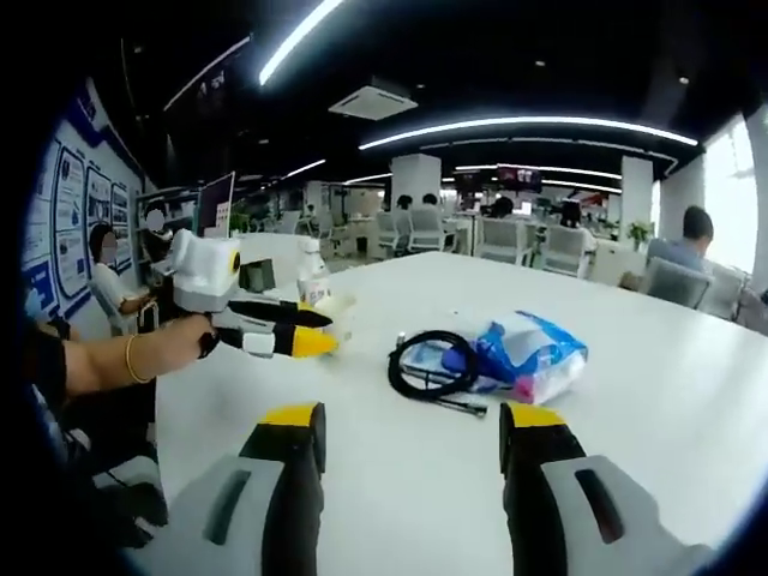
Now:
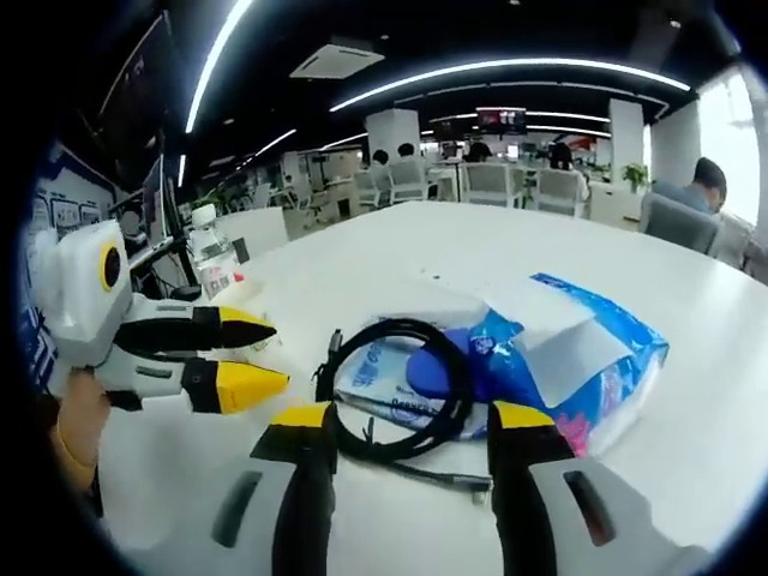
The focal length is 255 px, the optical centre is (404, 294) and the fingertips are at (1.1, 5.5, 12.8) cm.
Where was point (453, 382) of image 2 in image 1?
[467, 364]
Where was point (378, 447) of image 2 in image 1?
[426, 390]
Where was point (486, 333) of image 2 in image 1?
[487, 339]
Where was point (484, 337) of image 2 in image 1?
[485, 341]
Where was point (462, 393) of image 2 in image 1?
[472, 370]
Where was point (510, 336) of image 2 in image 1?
[499, 339]
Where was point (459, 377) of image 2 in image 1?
[471, 361]
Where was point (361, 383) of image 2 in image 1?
[416, 362]
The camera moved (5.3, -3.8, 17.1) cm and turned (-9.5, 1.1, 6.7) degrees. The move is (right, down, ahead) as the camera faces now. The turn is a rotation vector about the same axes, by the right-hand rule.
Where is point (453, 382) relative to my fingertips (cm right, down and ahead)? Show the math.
In image 1: (467, 364)
Lens distortion: small
Without the rotation = (467, 364) rotated by (9.5, -1.1, -6.7) degrees = (465, 313)
Parallax in y = 313 - 382 = -69 px
Pixels from centre = 313 - 294 = 19 px
Depth = (focal length · move down - pixels from centre · move ahead) / parallax = (255 · (-3.8) - 19 · 17.1) / (-69) = (-969 - 324.9) / (-69) = -1293.9 / (-69) = 18.8 cm
Right of the camera ≈ 3.8 cm
Down from the camera ≈ 6.8 cm
From the fingertips = (right, down, depth) - fingertips = (3.8, 6.8, 18.8) - (1.1, 5.5, 12.8) = (2.7, 1.3, 6.0) cm
Between the fingers? no
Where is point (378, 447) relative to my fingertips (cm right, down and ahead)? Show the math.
In image 1: (426, 390)
Lens distortion: too large to triangulate
Depth by eye ≈ 15.1 cm
Right of the camera ≈ -1.8 cm
Down from the camera ≈ 10.4 cm
From the fingertips = (right, down, depth) - fingertips = (-1.8, 10.4, 15.1) - (1.1, 5.5, 12.8) = (-2.9, 4.9, 2.3) cm
Between the fingers? no
